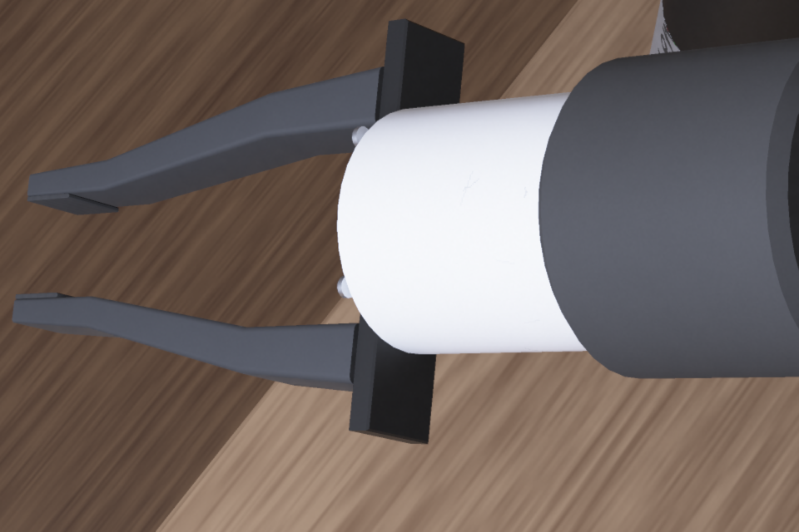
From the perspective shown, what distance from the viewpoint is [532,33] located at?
1629 millimetres

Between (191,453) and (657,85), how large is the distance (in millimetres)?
1045

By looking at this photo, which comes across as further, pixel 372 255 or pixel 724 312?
pixel 372 255

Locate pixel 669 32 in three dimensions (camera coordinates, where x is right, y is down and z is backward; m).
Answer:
(0.085, -0.074, -0.784)

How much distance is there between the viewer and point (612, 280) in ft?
1.631

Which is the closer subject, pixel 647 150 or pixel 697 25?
pixel 647 150

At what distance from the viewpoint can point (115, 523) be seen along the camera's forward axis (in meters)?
1.502

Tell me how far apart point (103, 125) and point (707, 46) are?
0.887 m

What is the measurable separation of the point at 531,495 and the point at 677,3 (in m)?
0.183

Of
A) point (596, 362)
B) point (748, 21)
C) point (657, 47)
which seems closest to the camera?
point (748, 21)

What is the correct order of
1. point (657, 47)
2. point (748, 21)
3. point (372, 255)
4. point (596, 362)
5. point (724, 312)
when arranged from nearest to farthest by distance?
point (724, 312)
point (372, 255)
point (748, 21)
point (657, 47)
point (596, 362)

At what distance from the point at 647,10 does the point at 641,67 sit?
414 mm

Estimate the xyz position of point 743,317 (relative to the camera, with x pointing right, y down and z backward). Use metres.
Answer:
(0.067, 0.010, -0.483)

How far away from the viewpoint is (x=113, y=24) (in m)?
1.631

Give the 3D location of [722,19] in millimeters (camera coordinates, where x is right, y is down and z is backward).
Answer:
(97, -74, -751)

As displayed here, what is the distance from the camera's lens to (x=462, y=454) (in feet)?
2.796

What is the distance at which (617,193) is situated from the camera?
0.493m

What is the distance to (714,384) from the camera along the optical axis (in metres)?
0.862

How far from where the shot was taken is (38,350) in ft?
5.067

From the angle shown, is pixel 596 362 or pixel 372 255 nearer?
pixel 372 255

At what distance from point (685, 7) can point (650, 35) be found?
153 mm

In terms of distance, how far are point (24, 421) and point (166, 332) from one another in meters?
0.944

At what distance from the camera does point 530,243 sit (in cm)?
51.5
